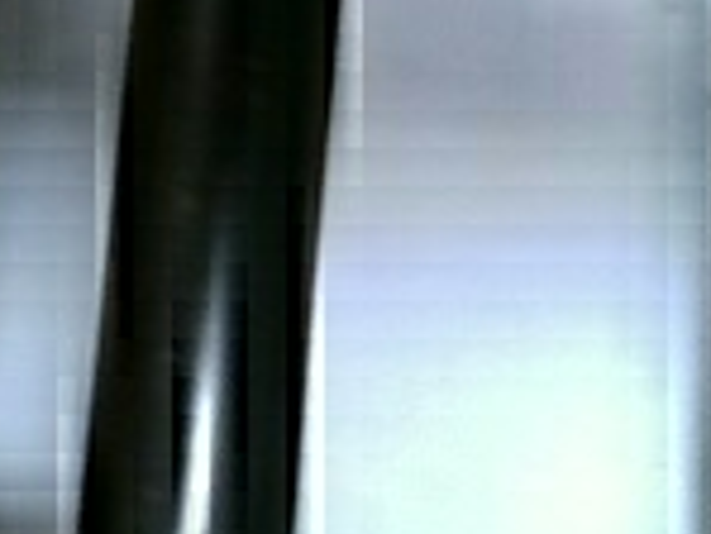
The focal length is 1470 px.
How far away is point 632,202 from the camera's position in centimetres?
22.7

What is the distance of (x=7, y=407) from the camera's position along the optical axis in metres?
0.229

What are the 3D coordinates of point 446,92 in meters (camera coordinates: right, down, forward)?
(0.014, -0.027, 0.230)

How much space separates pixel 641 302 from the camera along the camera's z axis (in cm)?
22.6

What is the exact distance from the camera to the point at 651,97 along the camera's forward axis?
22.9 centimetres

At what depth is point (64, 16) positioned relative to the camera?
23.3 cm

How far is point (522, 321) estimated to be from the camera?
227 millimetres

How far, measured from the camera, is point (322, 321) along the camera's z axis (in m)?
0.228

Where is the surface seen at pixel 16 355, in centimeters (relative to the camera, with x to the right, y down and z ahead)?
(-5.3, 1.4, 23.0)

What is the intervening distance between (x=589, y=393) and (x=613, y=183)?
0.032 meters

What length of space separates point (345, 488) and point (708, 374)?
0.183 ft

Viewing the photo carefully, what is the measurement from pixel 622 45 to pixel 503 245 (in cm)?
3.6

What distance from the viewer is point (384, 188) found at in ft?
0.753

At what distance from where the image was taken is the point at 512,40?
9.07 inches

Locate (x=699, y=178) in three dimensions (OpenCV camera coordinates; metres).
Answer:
(0.051, -0.014, 0.227)

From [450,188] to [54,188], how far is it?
63mm
